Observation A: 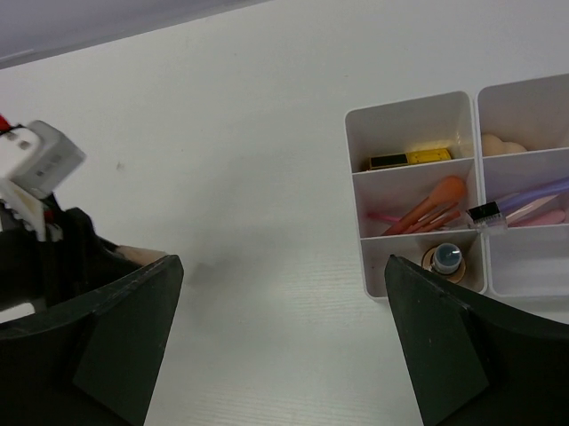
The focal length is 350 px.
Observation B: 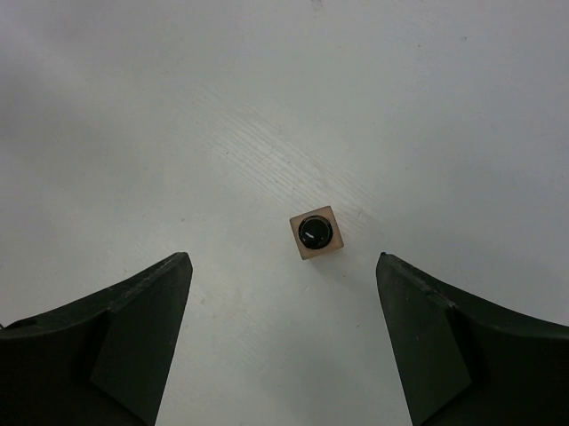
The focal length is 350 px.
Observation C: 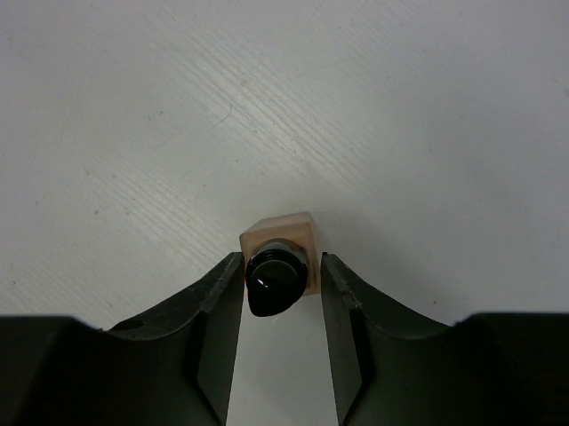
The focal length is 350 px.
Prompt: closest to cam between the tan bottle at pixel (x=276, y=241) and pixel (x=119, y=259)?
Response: the tan bottle at pixel (x=276, y=241)

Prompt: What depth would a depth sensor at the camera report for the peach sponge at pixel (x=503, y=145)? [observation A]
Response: 29.5 cm

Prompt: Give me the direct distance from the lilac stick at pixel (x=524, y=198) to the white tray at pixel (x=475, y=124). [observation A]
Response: 10.0 cm

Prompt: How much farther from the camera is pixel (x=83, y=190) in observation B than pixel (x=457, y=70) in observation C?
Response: 14.4 cm

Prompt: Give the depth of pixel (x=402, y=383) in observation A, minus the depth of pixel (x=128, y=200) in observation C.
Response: 11.4 cm

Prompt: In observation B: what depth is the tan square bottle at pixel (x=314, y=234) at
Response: 22.4 cm

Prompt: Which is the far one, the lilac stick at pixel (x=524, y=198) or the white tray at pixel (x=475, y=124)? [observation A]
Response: the lilac stick

